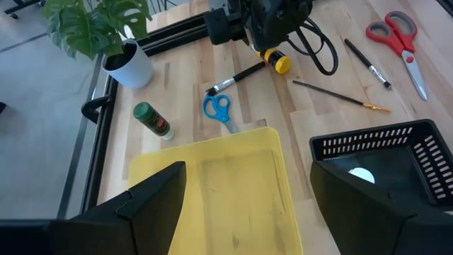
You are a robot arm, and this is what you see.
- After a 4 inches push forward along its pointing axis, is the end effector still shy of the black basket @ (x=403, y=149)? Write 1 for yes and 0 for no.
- 1
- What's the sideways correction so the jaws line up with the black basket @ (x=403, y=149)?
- 9.7 inches right
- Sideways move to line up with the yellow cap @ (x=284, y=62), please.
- 3.7 inches right
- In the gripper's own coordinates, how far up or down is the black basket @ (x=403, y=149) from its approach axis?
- 3.4 inches down
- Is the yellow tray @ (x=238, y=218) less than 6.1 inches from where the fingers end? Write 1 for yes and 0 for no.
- 0
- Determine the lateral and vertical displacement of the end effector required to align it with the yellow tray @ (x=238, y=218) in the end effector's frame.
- 0.2 inches right, 7.9 inches down
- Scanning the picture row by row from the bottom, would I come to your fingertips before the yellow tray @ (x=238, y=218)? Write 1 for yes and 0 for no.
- 0
